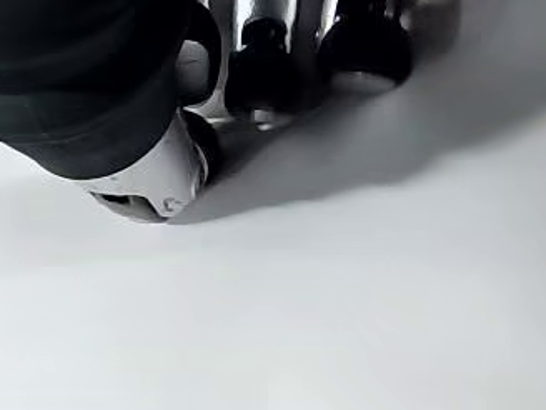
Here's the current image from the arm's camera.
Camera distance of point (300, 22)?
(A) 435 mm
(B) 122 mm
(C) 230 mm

B

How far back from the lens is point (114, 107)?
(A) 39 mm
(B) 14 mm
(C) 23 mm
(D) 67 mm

D

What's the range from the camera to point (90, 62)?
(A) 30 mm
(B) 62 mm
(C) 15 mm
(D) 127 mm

B

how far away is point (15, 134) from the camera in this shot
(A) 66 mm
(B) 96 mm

A

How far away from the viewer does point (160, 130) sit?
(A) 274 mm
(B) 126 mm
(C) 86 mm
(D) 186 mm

C

